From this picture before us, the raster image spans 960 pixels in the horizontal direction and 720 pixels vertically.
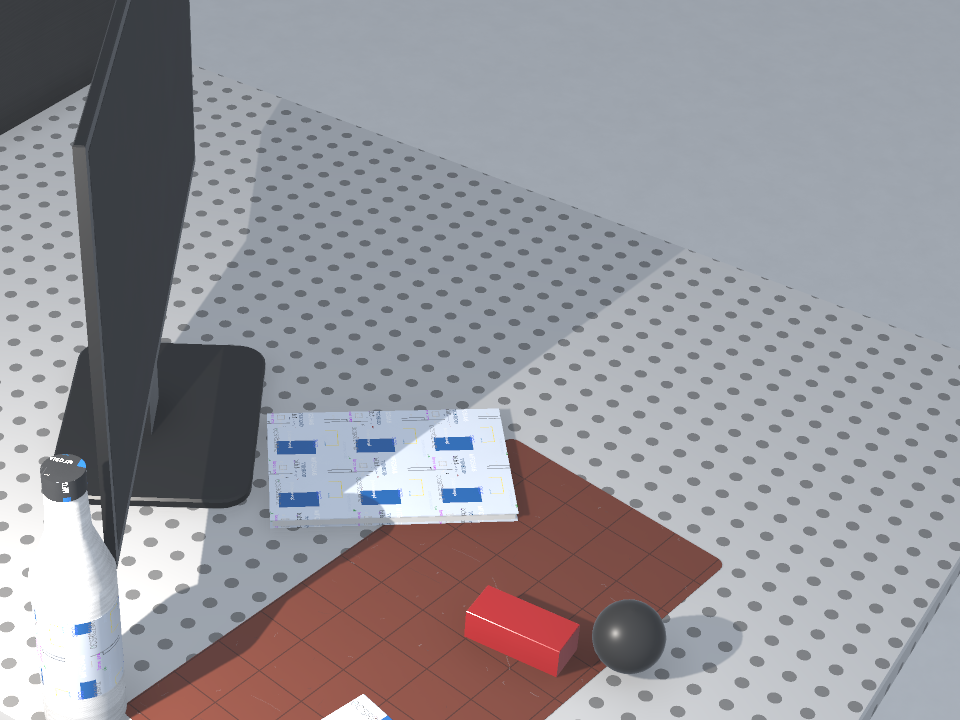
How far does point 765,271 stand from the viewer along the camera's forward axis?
11.840 feet

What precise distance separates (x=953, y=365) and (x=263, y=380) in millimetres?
656

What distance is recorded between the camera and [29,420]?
1.66m

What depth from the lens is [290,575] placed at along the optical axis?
4.989 ft

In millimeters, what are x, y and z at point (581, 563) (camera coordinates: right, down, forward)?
(83, 167, 1552)

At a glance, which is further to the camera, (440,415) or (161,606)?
(440,415)

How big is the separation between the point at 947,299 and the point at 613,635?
90.84 inches

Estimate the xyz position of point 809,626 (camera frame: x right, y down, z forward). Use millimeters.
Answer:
(264, 213, 1509)

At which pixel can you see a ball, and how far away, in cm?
[629,636], 141.9 cm

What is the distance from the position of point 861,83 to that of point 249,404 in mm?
2854

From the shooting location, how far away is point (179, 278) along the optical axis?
72.62 inches

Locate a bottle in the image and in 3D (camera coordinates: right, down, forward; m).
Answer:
(75, 603), at (-0.277, 0.167, 1.291)

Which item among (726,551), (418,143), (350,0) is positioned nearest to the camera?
(726,551)

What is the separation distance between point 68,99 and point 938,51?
2779 mm

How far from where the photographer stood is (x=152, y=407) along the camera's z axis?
1.64 metres

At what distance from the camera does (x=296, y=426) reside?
1.66 meters

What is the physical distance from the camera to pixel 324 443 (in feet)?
5.38

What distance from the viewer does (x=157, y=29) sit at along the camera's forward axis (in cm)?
149.7

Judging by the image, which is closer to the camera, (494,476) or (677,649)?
(677,649)
